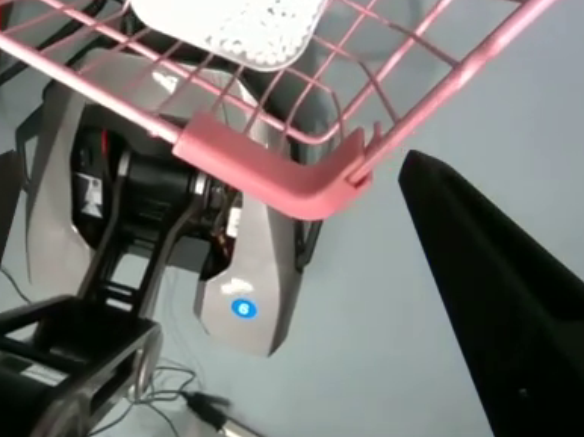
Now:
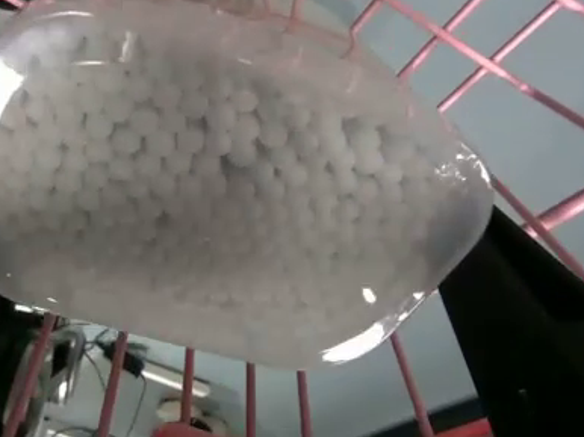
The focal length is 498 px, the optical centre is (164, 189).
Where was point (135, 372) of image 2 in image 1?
[216, 425]
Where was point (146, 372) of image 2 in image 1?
[227, 430]
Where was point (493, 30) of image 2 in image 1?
[569, 75]
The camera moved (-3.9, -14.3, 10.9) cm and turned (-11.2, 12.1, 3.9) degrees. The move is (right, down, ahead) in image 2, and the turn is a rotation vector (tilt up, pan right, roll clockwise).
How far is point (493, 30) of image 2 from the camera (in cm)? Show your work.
In image 1: (569, 75)
Lens distortion: too large to triangulate
Depth ≈ 72.6 cm
